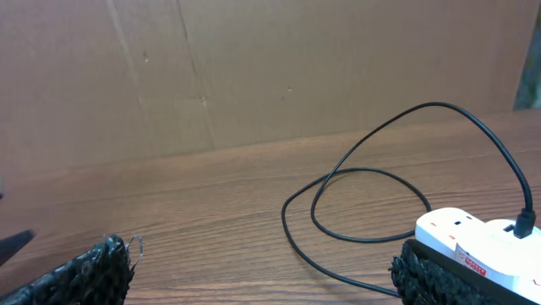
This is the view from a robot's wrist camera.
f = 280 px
The off-center distance of the white adapter at (474, 241) from the gripper centerline is 0.19 metres right.
Along where the gripper points, the separation between its tips and the white adapter at (474, 241) is 0.12 metres.
